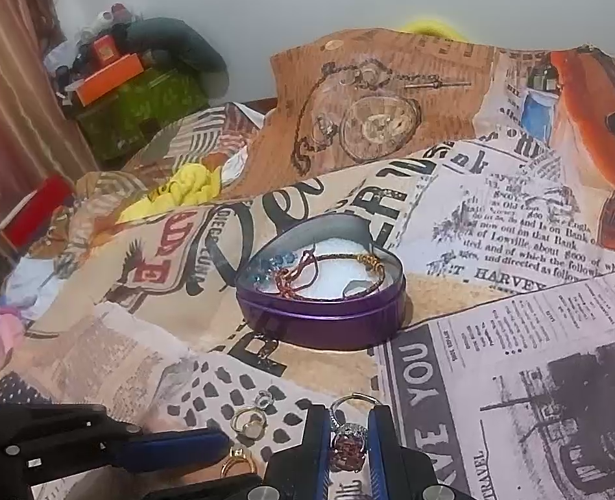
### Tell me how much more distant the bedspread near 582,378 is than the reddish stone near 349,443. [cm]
4.7 centimetres

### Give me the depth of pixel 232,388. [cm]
21.4 centimetres

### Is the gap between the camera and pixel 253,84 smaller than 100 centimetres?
no

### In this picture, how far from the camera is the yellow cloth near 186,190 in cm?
66.4 centimetres

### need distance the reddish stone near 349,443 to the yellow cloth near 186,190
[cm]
61.3 centimetres

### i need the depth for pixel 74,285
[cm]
42.1 centimetres

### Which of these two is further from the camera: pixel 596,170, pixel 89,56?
pixel 89,56

